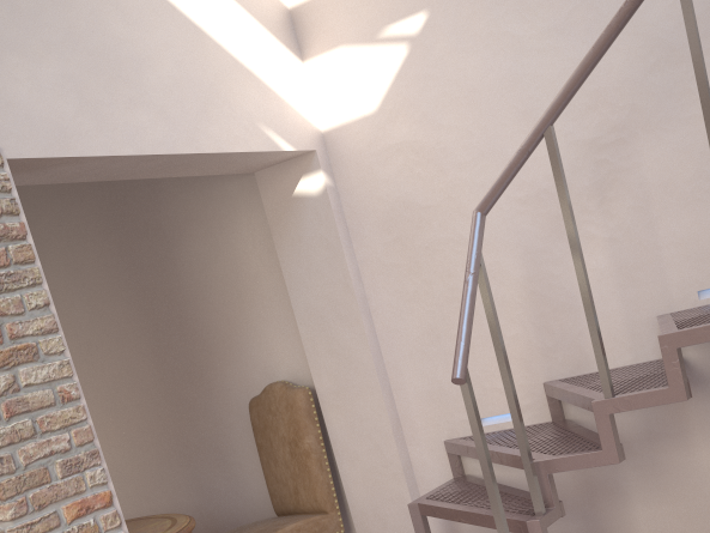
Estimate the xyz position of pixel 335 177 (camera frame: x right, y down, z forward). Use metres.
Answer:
(-0.08, -0.40, 5.45)

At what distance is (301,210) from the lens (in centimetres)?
547

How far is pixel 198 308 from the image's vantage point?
602 cm

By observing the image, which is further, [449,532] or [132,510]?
[132,510]

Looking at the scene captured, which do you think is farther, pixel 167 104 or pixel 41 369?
pixel 167 104

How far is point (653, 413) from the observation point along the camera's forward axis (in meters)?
4.67

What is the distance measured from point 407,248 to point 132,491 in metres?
2.44

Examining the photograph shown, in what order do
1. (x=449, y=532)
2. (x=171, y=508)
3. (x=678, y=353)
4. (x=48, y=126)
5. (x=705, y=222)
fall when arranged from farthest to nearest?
(x=171, y=508), (x=449, y=532), (x=705, y=222), (x=48, y=126), (x=678, y=353)

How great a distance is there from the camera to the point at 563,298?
4856mm

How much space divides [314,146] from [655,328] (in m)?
1.83

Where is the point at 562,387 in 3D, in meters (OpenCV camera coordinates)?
(0.87, 0.50, 4.54)

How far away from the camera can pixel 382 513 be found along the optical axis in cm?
541

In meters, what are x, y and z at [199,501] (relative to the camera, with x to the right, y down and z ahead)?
(-0.90, 1.33, 6.20)

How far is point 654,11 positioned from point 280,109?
169cm

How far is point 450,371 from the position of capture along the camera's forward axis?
17.1 ft

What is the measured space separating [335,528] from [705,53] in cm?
280

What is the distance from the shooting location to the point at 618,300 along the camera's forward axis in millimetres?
4717

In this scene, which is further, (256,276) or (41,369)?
(256,276)

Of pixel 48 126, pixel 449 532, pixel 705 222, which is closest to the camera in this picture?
pixel 48 126

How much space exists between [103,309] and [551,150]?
336 centimetres

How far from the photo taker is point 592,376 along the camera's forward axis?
15.4ft

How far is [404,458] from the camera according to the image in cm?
534

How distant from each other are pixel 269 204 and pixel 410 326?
92cm
